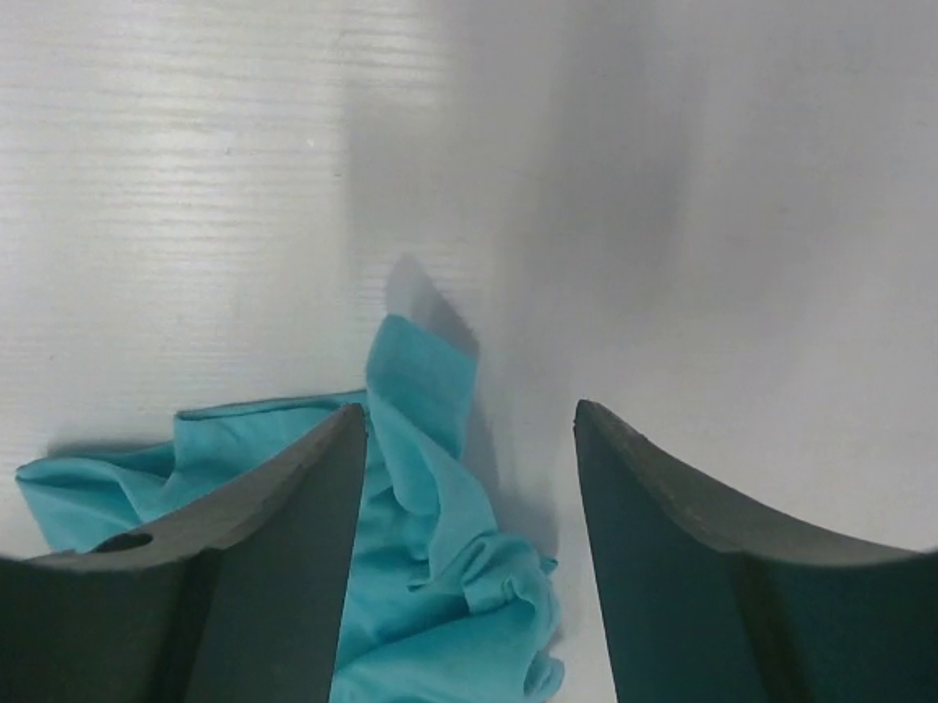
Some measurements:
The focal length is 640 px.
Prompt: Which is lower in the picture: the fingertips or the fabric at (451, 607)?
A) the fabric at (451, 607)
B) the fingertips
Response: A

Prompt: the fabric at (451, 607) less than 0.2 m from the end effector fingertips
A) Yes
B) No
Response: A

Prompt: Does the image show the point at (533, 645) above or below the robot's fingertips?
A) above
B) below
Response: B

